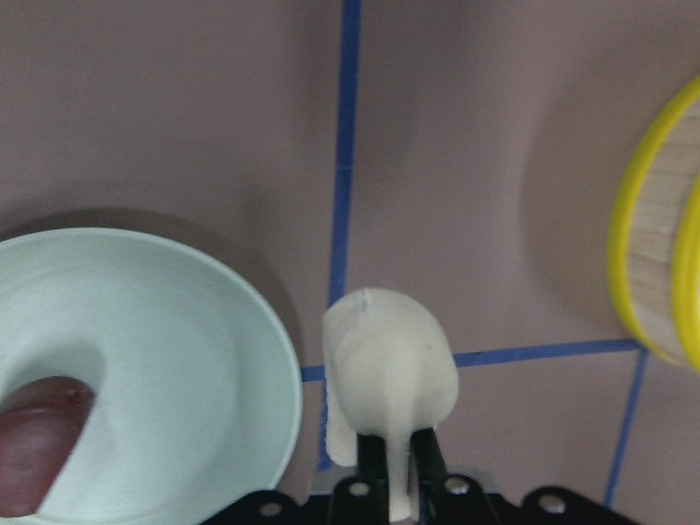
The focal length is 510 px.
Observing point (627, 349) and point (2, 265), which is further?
point (627, 349)

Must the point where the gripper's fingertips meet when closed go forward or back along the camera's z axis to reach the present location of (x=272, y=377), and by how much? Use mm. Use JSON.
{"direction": "forward", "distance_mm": 118}

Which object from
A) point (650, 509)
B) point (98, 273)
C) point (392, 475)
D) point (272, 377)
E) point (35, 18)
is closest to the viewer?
point (392, 475)

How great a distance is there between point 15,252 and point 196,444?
0.14 metres

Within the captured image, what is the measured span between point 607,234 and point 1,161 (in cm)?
34.9

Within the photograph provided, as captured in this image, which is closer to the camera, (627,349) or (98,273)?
(98,273)

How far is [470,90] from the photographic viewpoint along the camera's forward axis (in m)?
0.28

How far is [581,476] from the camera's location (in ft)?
1.29

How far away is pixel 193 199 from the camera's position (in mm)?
257

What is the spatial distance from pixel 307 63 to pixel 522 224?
0.16 metres

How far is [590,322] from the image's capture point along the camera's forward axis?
0.35 metres

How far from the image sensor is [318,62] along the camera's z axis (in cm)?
25.6

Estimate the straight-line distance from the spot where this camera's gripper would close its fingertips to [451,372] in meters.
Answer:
0.03

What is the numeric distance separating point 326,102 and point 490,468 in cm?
27.7

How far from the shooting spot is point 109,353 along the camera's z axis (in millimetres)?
263

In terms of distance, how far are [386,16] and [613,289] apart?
235 millimetres

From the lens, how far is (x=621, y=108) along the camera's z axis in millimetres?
315

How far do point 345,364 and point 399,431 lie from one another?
0.091 feet

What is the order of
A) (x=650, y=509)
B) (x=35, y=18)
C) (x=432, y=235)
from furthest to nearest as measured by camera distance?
(x=650, y=509) → (x=432, y=235) → (x=35, y=18)

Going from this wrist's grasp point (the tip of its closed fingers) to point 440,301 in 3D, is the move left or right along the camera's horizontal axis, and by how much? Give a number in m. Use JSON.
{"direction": "right", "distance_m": 0.041}

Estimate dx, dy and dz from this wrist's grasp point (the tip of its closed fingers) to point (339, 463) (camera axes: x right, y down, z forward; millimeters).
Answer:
(-18, 19, 34)

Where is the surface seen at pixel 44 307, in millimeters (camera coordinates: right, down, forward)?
(-152, 23, 247)

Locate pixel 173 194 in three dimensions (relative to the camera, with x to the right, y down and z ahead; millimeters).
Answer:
(-91, -34, 253)

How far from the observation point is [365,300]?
0.592 feet

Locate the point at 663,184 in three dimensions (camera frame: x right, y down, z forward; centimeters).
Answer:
(18.5, -4.6, 30.3)

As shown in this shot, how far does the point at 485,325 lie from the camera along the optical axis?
32.9cm

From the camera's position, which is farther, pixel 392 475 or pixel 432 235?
pixel 432 235
